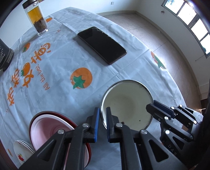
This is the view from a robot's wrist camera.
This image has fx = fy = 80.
The distance from the counter at (63,55) to the pink plate at (50,129) is 7.8 inches.
The camera depth at the spot at pixel (56,77) is 7.1 inches.
Depth comparison of the counter at (63,55) and the pink plate at (50,129): the farther is the counter.
The camera is separated from the phone at (102,45) by 8.1 inches.
